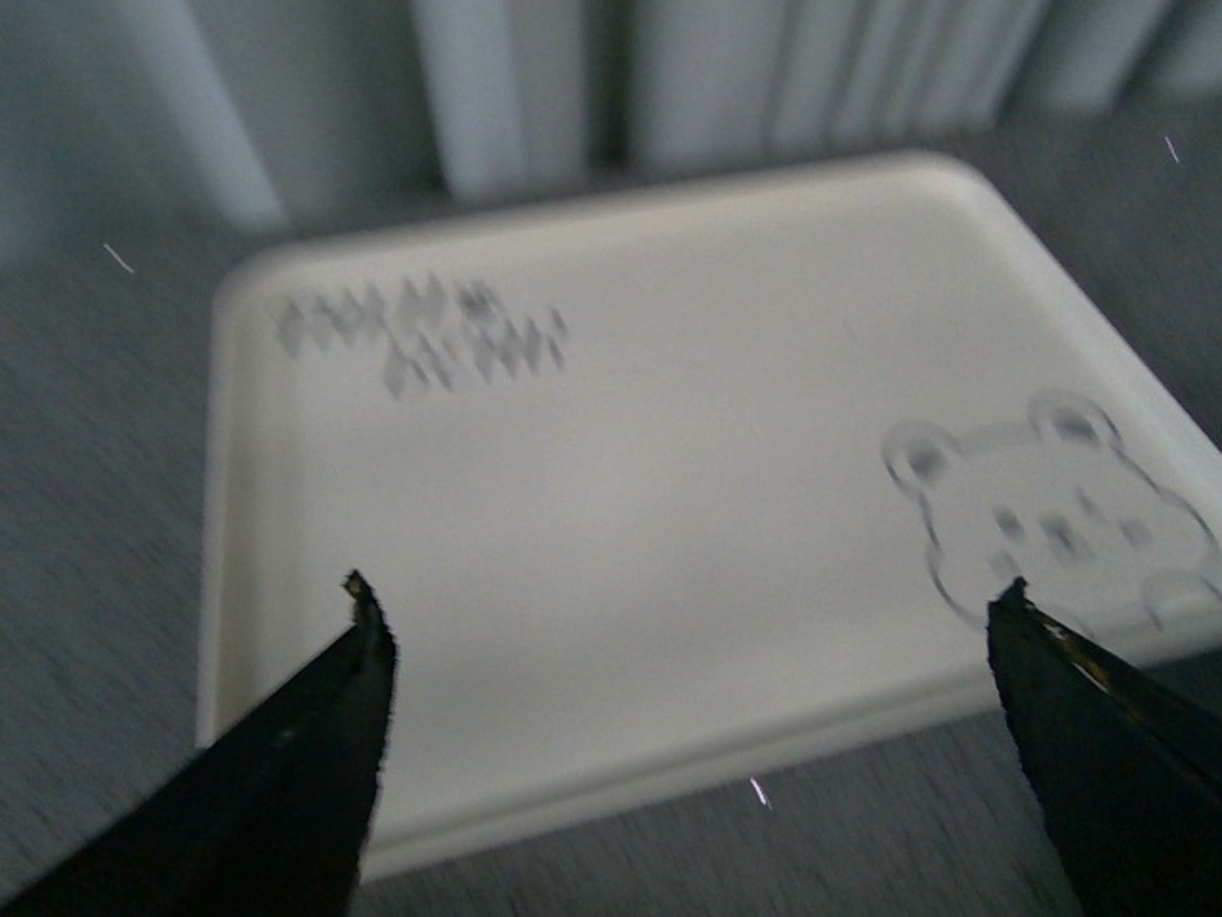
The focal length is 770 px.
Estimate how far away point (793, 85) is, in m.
0.388
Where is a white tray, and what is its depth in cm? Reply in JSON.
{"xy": [680, 554], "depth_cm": 28.5}
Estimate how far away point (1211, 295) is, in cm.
38.1
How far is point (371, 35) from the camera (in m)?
0.354
